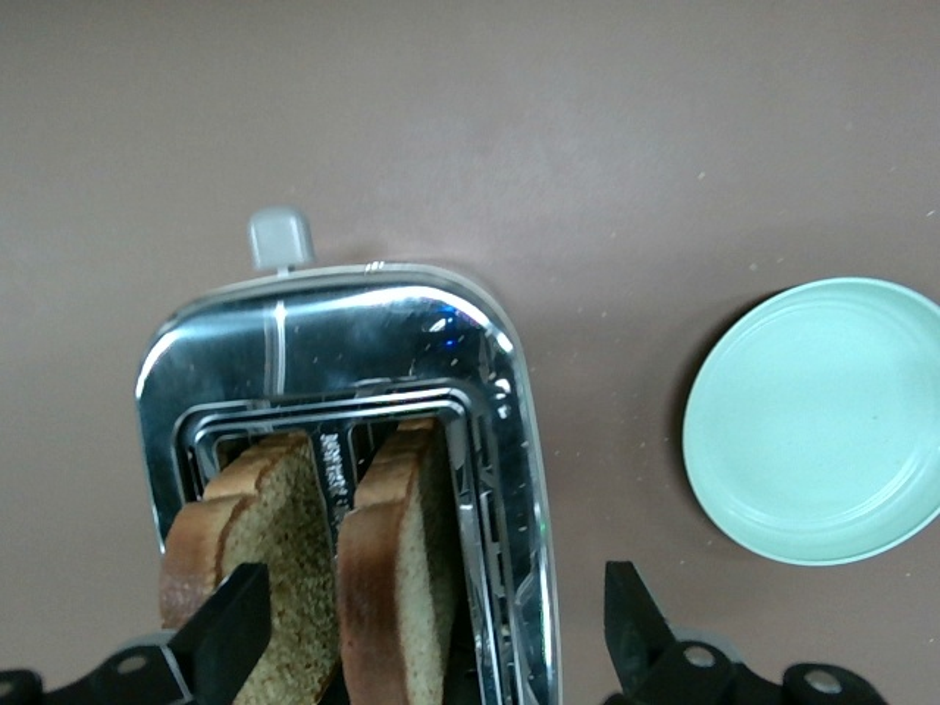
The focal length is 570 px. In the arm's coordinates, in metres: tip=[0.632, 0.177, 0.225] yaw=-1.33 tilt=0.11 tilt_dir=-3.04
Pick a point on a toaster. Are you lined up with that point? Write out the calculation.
Toaster: pixel (334, 353)
Going straight down, the gripper lands at: (449, 496)
Offset right in the image ≈ -0.040 m
Offset up in the image ≈ 0.056 m
Image right, in the arm's axes = (cos(yaw), sin(yaw)) = (cos(-1.33), sin(-1.33)) = (0.238, -0.971)
Image up, in the arm's axes = (-sin(yaw), cos(yaw)) = (0.971, 0.238)
Move = offset right * image right + offset up * image up = -0.040 * (0.238, -0.971) + 0.056 * (0.971, 0.238) = (0.045, 0.052) m
New position = tip + move = (0.632, 0.177) + (0.045, 0.052) = (0.677, 0.229) m
Distance to move = sqrt(0.045^2 + 0.052^2) = 0.069 m
Lined up (within 0.02 m)? 0.069 >= 0.02, so no
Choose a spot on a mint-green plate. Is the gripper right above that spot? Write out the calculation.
Mint-green plate: pixel (811, 434)
Going straight down, the gripper lands at: (449, 496)
Offset right in the image ≈ 0.241 m
Offset up in the image ≈ -0.039 m (measured parallel to the ground, though from here the point appears above the landing spot)
Image right, in the arm's axes = (cos(yaw), sin(yaw)) = (cos(-1.33), sin(-1.33)) = (0.238, -0.971)
Image up, in the arm's axes = (-sin(yaw), cos(yaw)) = (0.971, 0.238)
Move = offset right * image right + offset up * image up = 0.241 * (0.238, -0.971) + (-0.039) * (0.971, 0.238) = (0.019, -0.243) m
New position = tip + move = (0.632, 0.177) + (0.019, -0.243) = (0.651, -0.066) m
Distance to move = sqrt(0.019^2 + (-0.243)^2) = 0.244 m
Lined up (within 0.02 m)? 0.244 >= 0.02, so no
